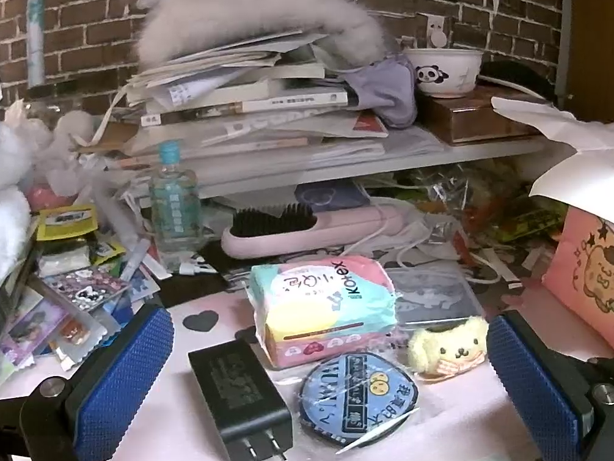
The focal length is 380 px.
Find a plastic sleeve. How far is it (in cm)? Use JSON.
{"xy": [357, 397], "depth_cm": 20.0}
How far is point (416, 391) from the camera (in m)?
0.20
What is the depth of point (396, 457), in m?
0.18
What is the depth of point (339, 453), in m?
0.18
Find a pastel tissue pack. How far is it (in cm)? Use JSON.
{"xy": [324, 304], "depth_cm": 22.9}
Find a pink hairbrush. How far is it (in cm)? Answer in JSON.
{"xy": [301, 227], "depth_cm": 36.9}
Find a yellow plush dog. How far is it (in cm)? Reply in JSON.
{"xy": [449, 345], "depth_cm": 23.3}
